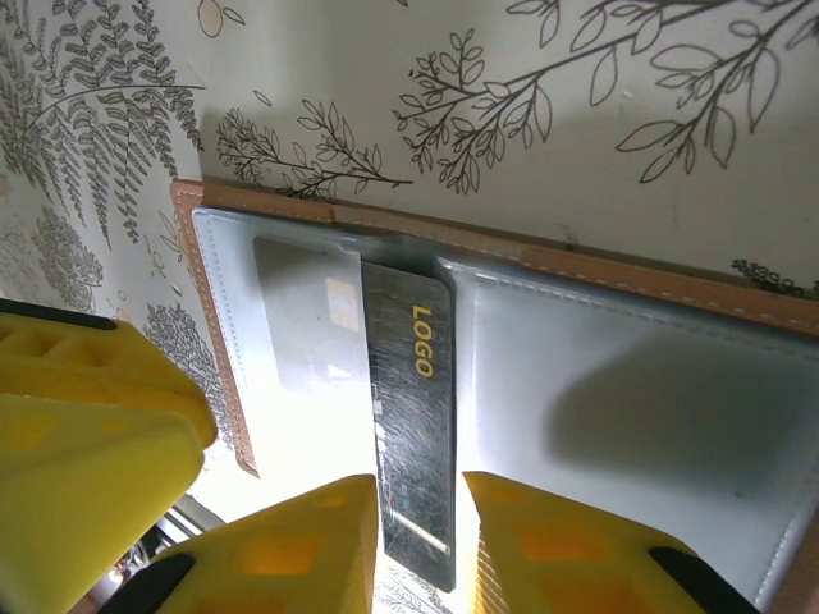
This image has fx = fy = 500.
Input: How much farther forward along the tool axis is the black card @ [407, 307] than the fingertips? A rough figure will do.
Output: 2 cm
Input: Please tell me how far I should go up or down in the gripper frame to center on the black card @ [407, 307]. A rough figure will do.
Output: up: 3 cm
